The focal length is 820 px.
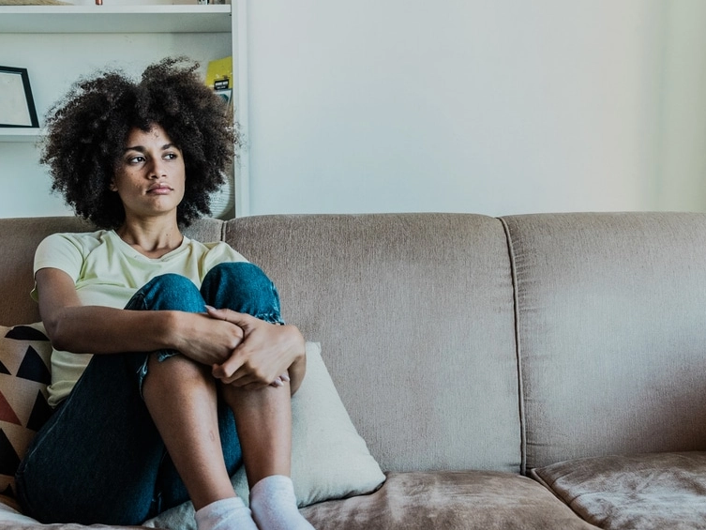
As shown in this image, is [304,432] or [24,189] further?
[24,189]

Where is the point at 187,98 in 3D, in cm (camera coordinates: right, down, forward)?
(-34, -34, 168)

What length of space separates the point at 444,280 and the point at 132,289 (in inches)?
23.3

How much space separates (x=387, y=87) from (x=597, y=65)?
0.63 metres

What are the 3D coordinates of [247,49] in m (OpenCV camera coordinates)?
(-0.31, -0.63, 2.39)

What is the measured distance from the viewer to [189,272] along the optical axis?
4.96ft

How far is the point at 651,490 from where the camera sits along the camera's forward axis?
1.30 m

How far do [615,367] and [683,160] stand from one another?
1209 millimetres

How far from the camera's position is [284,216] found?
172 cm

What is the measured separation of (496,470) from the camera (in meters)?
1.54

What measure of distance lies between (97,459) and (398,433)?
595 millimetres

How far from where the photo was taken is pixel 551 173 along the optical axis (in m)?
2.53

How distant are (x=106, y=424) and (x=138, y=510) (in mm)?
129

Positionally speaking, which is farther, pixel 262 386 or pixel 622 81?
pixel 622 81

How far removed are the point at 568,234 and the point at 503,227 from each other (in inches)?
5.0

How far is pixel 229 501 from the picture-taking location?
1.04 metres

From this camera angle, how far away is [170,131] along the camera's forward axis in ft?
5.36

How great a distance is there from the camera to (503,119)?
2504 mm

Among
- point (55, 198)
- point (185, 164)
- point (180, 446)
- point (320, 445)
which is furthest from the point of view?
point (55, 198)

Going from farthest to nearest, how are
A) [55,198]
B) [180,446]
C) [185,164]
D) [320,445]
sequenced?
[55,198] → [185,164] → [320,445] → [180,446]

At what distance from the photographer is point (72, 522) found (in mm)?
1136

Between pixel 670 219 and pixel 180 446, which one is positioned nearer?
pixel 180 446

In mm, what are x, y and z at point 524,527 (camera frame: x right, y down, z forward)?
(231, 355, 1114)
